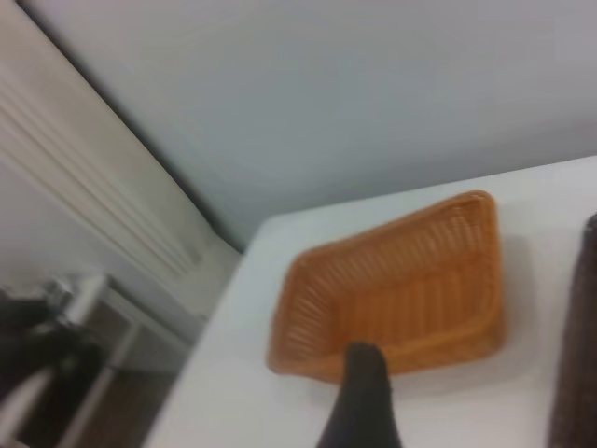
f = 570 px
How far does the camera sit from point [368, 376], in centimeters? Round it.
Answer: About 11 cm from the camera.
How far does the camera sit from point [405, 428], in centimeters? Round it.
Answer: About 56 cm from the camera.
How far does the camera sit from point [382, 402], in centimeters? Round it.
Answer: About 10 cm from the camera.
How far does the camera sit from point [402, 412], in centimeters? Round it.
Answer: About 58 cm from the camera.
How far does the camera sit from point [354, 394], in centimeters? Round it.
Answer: About 10 cm from the camera.
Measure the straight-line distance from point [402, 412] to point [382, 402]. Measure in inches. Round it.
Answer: 20 in
